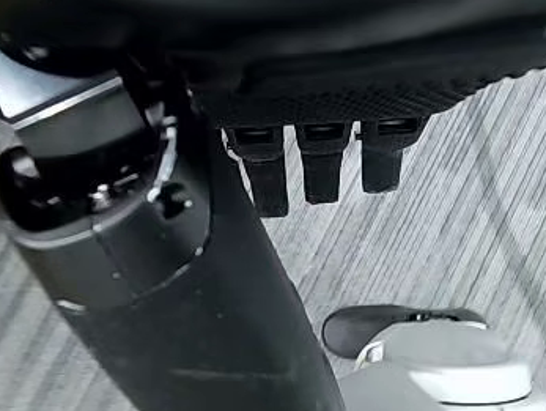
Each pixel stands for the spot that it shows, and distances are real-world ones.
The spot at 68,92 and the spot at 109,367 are 5 centimeters apart.
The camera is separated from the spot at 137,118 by 7 centimeters.
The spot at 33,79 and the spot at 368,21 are 4 centimeters apart.
